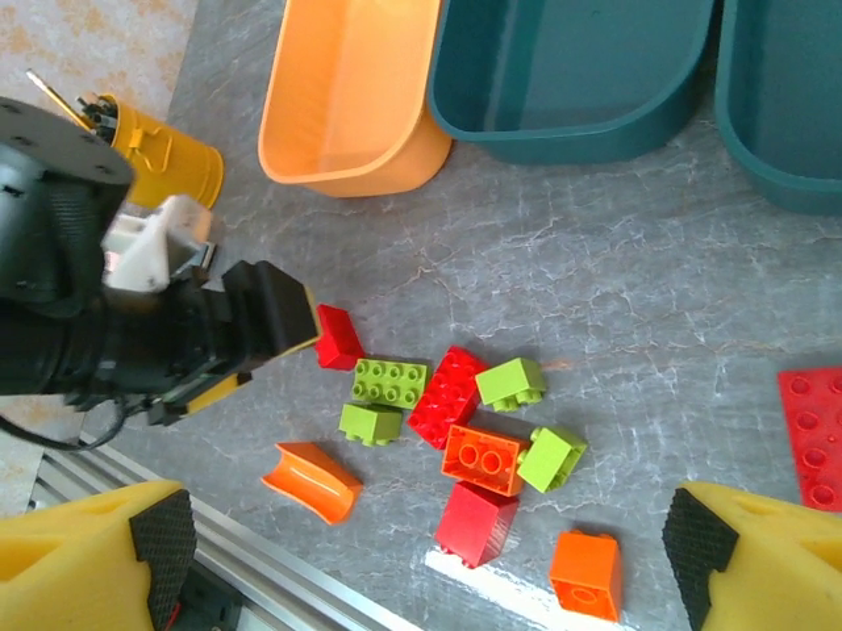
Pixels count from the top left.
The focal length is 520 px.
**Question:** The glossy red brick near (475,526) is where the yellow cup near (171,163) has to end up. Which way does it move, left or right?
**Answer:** right

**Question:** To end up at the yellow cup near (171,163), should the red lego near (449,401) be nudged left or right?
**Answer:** left

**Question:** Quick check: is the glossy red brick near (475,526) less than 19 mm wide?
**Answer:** No.

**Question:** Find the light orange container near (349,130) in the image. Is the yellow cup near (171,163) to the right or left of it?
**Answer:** left

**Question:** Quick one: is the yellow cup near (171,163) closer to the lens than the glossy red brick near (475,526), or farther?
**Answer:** farther

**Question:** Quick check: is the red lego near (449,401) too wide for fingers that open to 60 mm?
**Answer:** No.

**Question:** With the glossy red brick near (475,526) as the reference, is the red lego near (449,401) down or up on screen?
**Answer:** up

